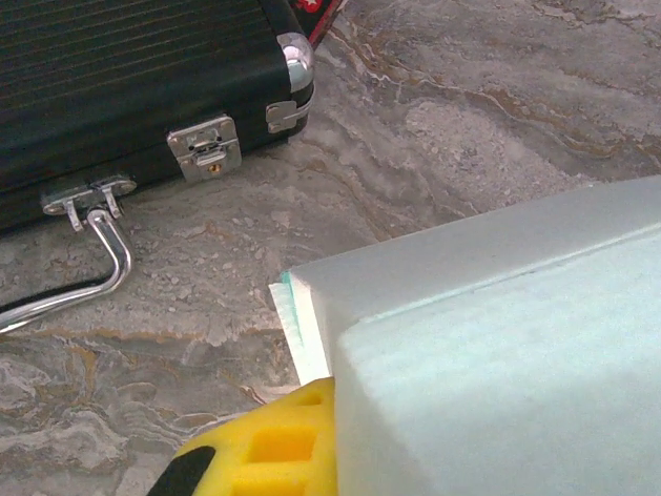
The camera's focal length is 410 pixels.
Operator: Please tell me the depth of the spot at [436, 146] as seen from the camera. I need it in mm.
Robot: roughly 226 millimetres
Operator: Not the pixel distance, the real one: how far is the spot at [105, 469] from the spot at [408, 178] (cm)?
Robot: roughly 19.2 centimetres
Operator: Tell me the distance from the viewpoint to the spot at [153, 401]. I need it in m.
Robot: roughly 0.177 metres
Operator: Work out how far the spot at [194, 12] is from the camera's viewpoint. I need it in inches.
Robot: roughly 6.1 inches
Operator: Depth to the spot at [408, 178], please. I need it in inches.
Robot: roughly 8.6 inches
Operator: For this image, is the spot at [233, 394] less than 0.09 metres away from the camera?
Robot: no
